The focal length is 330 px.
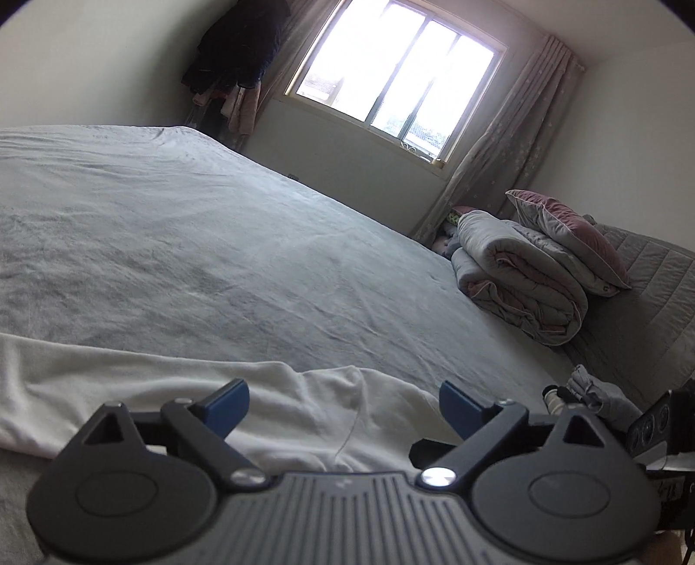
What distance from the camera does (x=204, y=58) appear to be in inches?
61.97

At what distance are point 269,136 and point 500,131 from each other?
5.711ft

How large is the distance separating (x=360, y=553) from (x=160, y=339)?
0.262m

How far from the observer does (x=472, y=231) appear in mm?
1162

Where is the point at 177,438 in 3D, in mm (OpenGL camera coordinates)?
(-44, -35, -74)

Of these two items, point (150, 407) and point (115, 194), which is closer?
point (150, 407)

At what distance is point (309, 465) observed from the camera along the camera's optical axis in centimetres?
20.6

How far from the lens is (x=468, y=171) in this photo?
2066 millimetres

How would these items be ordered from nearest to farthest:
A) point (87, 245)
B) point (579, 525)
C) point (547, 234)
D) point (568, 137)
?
point (579, 525) → point (87, 245) → point (547, 234) → point (568, 137)

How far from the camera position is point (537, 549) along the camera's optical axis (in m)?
0.035

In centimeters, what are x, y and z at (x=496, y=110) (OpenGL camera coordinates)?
(118.8, 151.6, -197.4)

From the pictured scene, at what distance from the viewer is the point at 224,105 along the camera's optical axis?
6.187 feet

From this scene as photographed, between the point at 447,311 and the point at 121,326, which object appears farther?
the point at 447,311

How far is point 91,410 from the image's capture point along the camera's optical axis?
6.17 inches

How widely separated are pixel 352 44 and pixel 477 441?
2.881 meters

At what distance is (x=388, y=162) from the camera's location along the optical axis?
89.38 inches

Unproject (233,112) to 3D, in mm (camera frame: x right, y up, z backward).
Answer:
(-779, 1392, -1942)

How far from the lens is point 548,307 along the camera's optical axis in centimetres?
97.4

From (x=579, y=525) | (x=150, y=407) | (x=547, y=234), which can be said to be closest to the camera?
(x=579, y=525)

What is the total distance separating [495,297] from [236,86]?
2110mm

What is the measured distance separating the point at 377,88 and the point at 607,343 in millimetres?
2357

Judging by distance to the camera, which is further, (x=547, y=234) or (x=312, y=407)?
(x=547, y=234)

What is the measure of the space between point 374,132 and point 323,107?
17.13 inches
